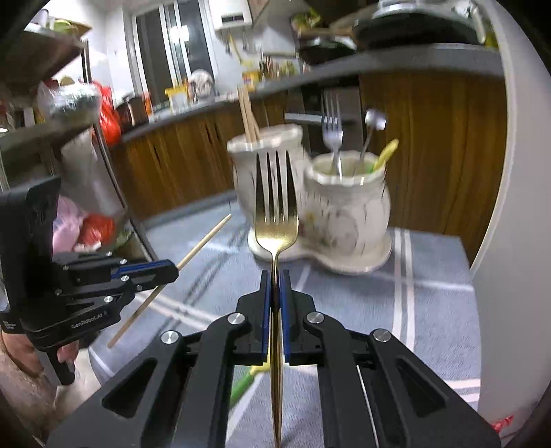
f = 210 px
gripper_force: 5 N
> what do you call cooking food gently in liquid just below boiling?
simmering
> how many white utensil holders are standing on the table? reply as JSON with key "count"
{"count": 2}
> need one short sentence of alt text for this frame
A robot gripper holds a gold fork upright above a striped cloth, with white utensil holders behind it.
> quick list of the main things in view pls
forks, white utensil holders, striped cloth, wooden stick, shelves
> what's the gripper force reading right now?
5 N
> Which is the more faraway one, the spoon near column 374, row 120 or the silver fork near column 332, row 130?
The silver fork.
